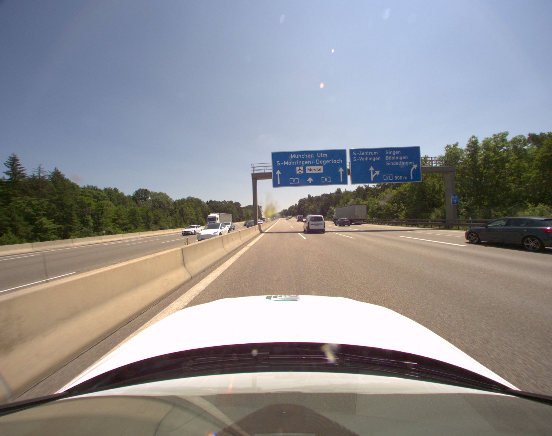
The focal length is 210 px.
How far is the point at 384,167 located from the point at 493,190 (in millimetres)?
20890

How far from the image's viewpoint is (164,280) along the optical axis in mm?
4261

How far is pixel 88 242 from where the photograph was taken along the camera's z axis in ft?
80.8

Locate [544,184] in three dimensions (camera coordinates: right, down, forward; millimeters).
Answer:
(31040, -3778, 24211)

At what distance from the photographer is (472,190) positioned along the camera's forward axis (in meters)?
29.1

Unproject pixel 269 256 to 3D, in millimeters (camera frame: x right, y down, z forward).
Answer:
(-397, 1570, 8332)

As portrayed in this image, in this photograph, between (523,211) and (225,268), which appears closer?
(225,268)

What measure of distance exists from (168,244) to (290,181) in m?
14.4

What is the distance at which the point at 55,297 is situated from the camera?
7.61ft

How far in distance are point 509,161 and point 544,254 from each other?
26731 millimetres

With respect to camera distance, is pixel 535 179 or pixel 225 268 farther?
pixel 535 179

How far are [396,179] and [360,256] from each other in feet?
67.7

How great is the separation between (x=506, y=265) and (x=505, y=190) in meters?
33.3

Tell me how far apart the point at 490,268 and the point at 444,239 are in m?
8.48

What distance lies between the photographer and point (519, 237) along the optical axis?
898cm

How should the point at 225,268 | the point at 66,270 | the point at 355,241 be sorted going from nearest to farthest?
the point at 225,268 → the point at 66,270 → the point at 355,241

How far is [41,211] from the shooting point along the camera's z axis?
43032 millimetres

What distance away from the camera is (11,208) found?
45842 mm

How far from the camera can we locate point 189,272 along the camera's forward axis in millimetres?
5229

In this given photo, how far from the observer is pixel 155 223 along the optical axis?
244 feet

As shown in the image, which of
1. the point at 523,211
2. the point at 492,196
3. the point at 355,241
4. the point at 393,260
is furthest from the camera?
the point at 492,196

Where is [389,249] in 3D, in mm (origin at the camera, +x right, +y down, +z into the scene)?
(4971, 1475, 9393)
